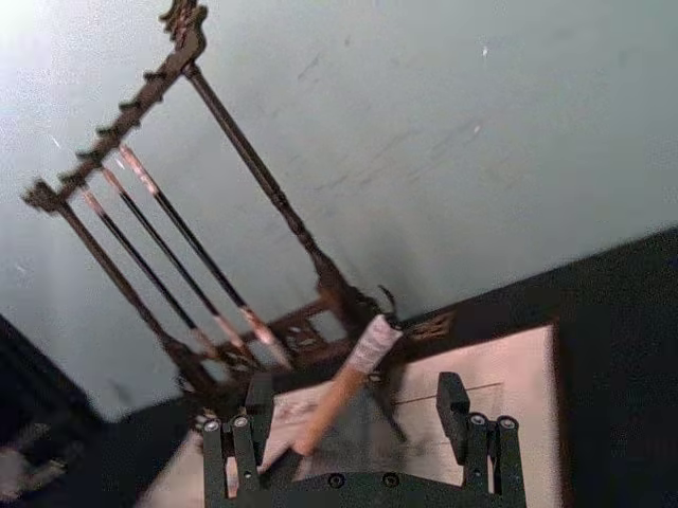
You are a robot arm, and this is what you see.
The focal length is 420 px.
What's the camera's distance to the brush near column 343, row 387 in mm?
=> 227 mm
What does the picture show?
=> A tilted, blurry view past a black gripper shows a dark carved rack with hanging brushes against a pale wall, with a thicker tan-and-white brush-like object and white paper in front.
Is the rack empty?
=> No, brushes hang on it.
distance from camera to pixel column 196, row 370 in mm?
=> 495 mm
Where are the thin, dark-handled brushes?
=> They are hanging on the dark carved rack.
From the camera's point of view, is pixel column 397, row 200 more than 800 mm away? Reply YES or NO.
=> NO
